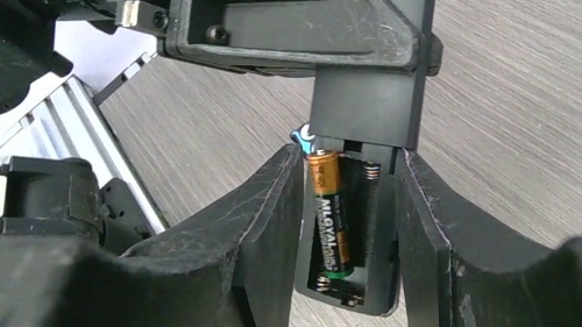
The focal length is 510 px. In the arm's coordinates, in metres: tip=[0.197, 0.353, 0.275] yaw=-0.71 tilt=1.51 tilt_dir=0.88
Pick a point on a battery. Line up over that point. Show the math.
Battery: pixel (325, 161)
Going straight down, the gripper lands at: (368, 188)
Error right in the image ≈ -0.012 m
Error up in the image ≈ 0.007 m
Image right, in the arm's axes = (cos(yaw), sin(yaw)) = (cos(-0.71), sin(-0.71)) = (0.758, -0.652)
Image up, in the arm's axes = (-sin(yaw), cos(yaw)) = (0.652, 0.758)
Move = error right × image right + error up × image up = -0.012 × (0.758, -0.652) + 0.007 × (0.652, 0.758) = (-0.005, 0.013) m
Goal = tip + move = (0.197, 0.353) + (-0.005, 0.013) = (0.192, 0.366) m
Length of the move = √((-0.005)² + 0.013²) = 0.014 m
Lined up already (within 0.02 m)? 0.014 < 0.02, so yes
